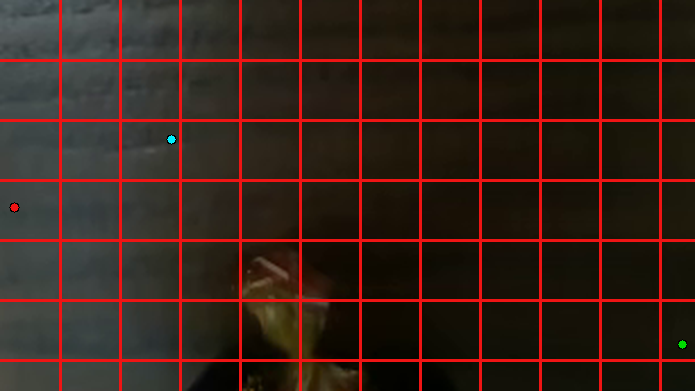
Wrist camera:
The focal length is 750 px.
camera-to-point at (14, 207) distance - 0.087 m
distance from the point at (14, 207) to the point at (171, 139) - 0.021 m
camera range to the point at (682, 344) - 0.097 m
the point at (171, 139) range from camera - 0.084 m
